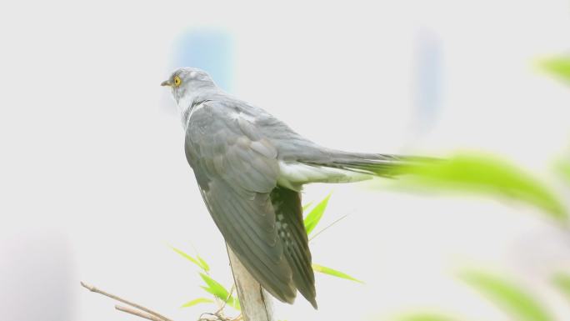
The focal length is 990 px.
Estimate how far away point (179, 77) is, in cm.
136.1
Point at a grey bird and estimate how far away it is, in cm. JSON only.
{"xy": [262, 180], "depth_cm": 104.7}
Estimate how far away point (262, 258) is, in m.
0.984
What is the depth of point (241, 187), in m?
1.055
